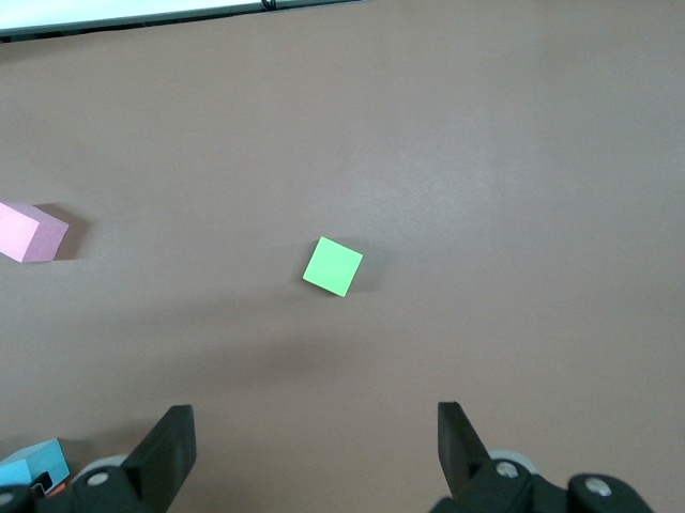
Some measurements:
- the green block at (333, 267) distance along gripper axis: 0.38 m
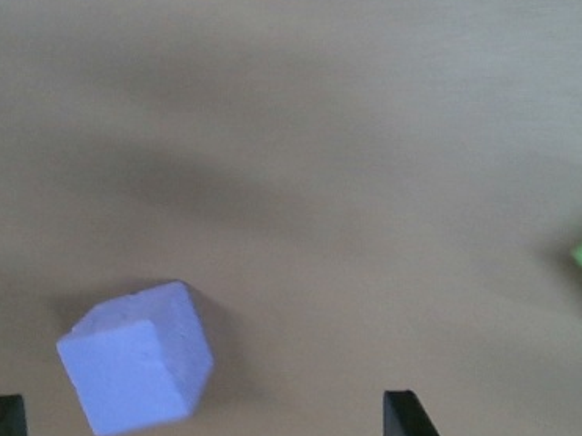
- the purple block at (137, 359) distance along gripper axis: 0.15 m
